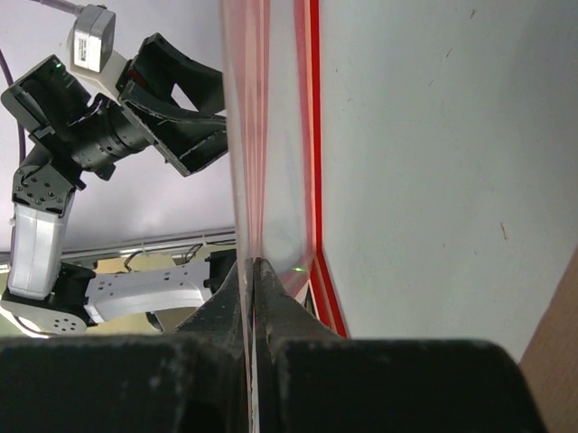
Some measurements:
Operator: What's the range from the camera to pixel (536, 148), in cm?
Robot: 9.1 cm.
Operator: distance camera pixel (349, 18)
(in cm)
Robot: 22.6 cm.
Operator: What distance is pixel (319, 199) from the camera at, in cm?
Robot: 41.9 cm.
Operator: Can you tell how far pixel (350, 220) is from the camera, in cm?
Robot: 28.8 cm.
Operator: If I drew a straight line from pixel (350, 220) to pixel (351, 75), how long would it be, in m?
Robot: 0.102 m.
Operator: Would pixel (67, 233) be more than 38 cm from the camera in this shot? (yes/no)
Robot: Yes.
